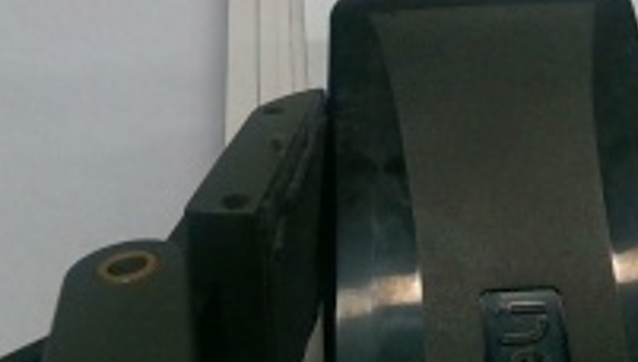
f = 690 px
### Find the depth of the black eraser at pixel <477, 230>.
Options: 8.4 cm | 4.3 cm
8.4 cm

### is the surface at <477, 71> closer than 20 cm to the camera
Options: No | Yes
Yes

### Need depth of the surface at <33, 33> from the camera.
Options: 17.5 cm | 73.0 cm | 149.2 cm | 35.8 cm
17.5 cm

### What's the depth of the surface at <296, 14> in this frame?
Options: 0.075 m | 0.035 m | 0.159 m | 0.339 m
0.159 m

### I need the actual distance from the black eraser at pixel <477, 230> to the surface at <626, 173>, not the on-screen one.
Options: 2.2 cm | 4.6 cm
2.2 cm

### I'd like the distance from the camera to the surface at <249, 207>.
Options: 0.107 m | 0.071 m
0.071 m

